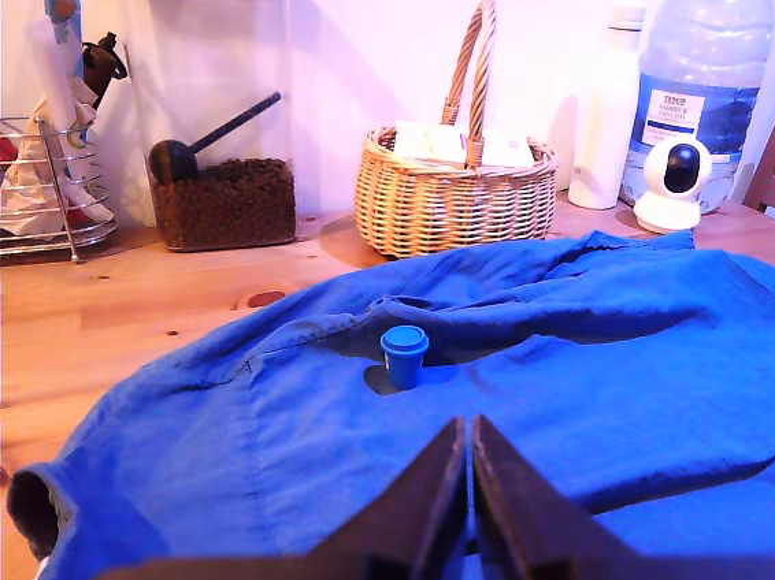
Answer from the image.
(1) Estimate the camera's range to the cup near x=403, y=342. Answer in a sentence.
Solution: The z-distance from the camera to the cup near x=403, y=342 is 45.8 cm.
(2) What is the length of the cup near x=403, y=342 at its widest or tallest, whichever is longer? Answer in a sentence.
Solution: The physical length of the cup near x=403, y=342 comes to roughly 4.8 cm.
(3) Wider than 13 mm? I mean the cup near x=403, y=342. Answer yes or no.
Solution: Yes
